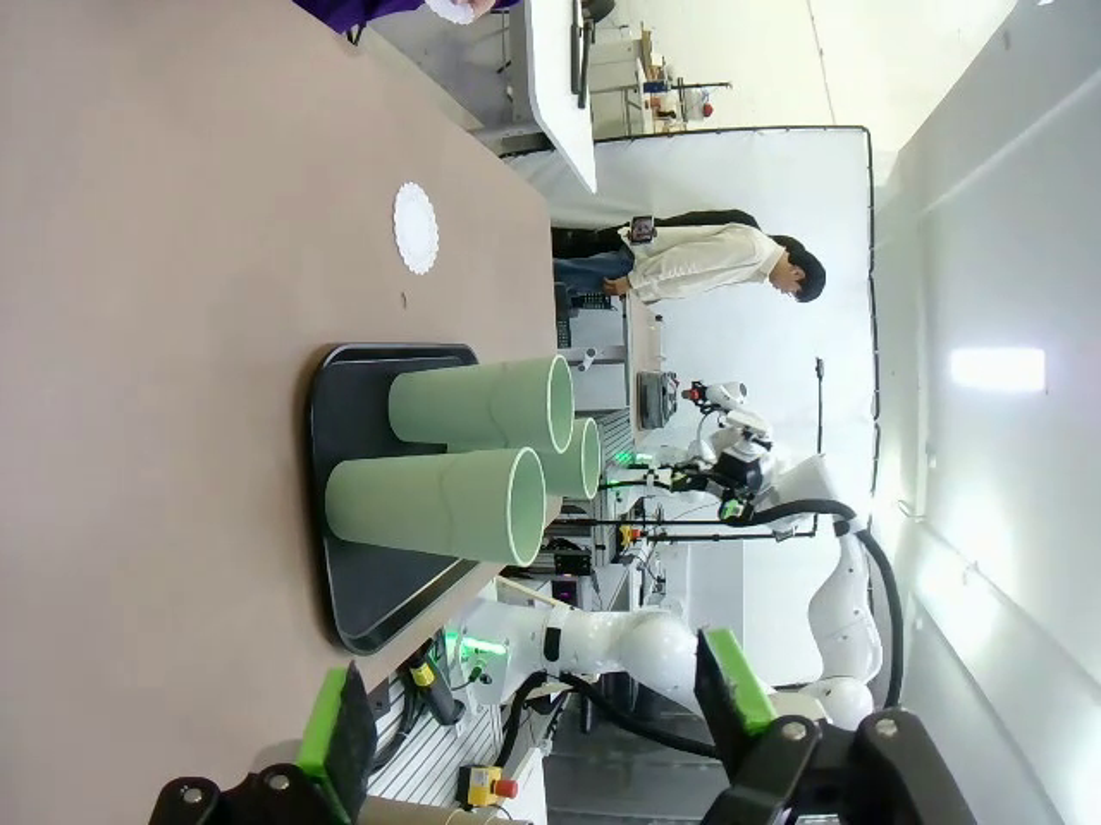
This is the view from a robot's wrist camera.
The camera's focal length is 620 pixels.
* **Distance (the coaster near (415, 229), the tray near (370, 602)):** 385 millimetres
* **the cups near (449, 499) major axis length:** 171 millimetres
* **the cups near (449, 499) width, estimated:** 73 millimetres
